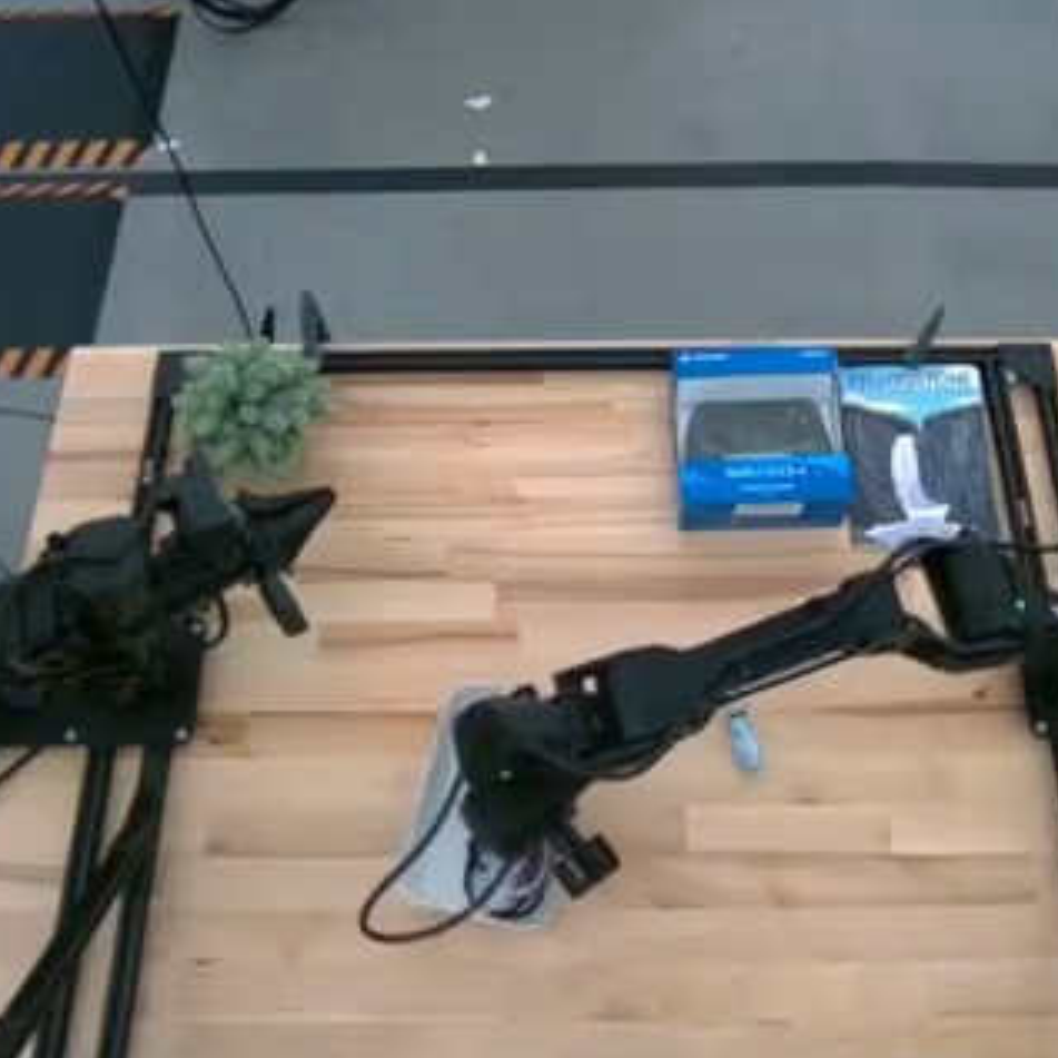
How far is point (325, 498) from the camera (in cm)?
92.4
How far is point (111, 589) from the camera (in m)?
0.789
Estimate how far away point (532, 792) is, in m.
0.844
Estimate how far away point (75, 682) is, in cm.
90.3
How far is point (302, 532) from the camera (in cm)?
91.8
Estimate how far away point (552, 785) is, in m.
0.840
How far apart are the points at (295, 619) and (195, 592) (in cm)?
8.7
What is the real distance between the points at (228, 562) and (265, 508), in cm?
6.2
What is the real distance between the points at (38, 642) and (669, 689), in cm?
49.3
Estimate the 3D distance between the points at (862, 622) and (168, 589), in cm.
54.5
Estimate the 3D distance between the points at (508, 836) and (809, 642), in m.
0.283
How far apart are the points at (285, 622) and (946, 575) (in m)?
0.510
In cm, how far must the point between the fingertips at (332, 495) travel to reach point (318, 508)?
2.2
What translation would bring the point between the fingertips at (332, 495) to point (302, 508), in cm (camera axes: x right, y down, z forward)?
-2.5, 1.2, -0.5
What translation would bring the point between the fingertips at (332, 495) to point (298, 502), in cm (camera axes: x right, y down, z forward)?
-2.5, 0.6, -1.5
